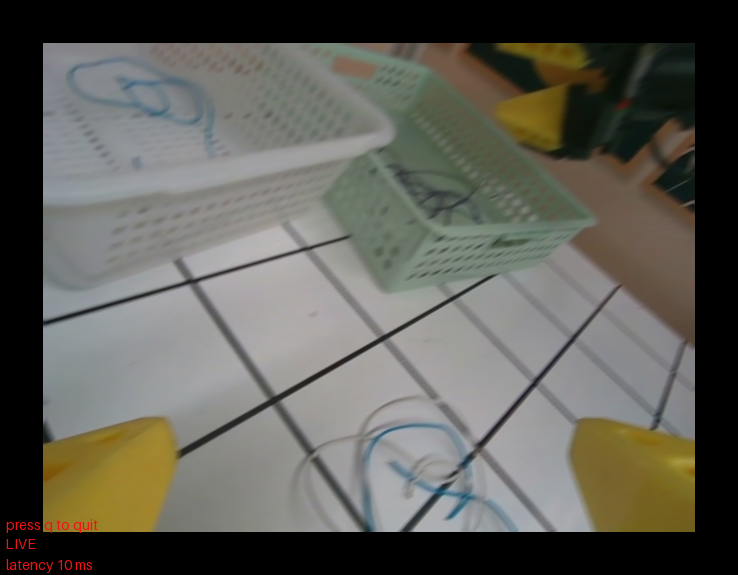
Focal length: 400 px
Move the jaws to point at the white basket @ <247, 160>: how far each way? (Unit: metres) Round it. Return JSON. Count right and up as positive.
{"right_m": -0.06, "up_m": 0.04}
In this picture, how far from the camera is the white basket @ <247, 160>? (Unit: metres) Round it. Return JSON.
{"answer_m": 0.20}
